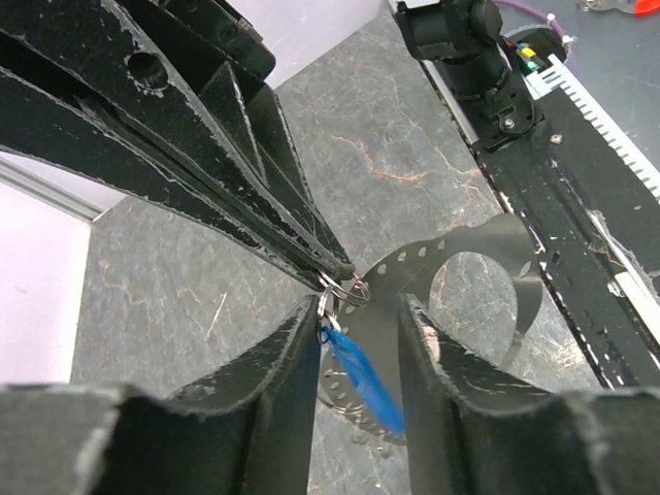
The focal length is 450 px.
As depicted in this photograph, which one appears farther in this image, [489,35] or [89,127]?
[489,35]

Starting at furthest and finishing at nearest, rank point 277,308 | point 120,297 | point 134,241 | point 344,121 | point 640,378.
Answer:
point 134,241
point 120,297
point 344,121
point 277,308
point 640,378

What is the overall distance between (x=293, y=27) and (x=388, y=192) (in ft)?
1.225

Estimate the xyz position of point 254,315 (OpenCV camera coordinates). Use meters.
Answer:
(-0.095, 0.086, 0.575)

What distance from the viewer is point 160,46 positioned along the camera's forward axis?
0.431 feet

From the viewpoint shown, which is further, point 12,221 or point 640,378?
point 12,221

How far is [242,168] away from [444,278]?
1.174 feet

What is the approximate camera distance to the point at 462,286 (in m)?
0.434

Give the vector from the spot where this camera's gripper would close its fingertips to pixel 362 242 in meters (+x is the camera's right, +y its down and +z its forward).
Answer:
(0.030, -0.024, 0.378)

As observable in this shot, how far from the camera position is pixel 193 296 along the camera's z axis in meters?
0.657

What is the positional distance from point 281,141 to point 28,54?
0.249 ft

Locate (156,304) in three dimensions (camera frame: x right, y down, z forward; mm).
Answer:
(-262, 87, 697)

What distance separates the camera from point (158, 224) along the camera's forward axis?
79.5 cm

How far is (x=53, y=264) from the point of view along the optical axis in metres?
0.851

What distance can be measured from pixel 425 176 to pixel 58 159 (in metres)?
0.445

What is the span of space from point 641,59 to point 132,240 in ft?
2.600

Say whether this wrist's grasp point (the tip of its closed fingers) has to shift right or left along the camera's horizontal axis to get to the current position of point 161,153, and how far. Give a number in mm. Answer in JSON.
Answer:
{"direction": "left", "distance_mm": 53}

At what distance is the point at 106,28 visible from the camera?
0.101 m

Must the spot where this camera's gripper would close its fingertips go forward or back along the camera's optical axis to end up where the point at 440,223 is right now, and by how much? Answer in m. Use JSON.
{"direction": "forward", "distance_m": 0.330}

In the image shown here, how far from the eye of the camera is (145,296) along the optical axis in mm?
722

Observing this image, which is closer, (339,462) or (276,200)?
(276,200)

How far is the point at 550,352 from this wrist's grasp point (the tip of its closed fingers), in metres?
0.289

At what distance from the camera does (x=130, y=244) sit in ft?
2.671

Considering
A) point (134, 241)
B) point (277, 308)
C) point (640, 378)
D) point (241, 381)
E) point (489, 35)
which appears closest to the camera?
point (241, 381)

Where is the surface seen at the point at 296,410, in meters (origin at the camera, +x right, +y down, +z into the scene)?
(-0.007, 0.034, 0.092)

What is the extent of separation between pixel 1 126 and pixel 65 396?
0.098 meters

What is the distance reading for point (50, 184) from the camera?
89.9 cm
